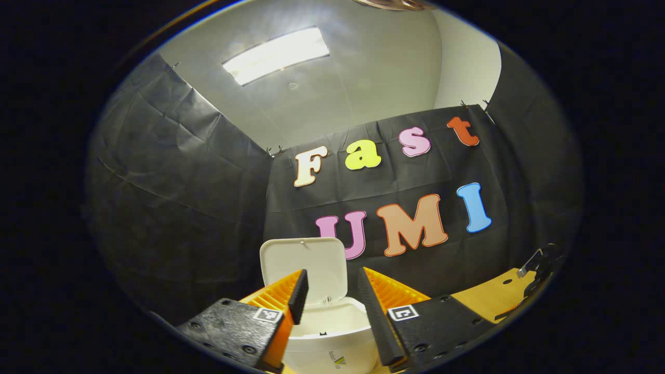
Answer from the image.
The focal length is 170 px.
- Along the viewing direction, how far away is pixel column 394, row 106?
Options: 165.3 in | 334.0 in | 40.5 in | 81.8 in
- 81.8 in
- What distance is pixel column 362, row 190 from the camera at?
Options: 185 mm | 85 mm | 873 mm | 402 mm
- 873 mm
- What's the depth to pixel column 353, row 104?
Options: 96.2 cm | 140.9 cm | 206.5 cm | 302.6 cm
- 206.5 cm
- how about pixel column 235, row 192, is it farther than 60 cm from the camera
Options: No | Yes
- Yes
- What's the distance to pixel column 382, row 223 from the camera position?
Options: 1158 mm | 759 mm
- 759 mm
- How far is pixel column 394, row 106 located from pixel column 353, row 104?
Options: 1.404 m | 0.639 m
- 0.639 m
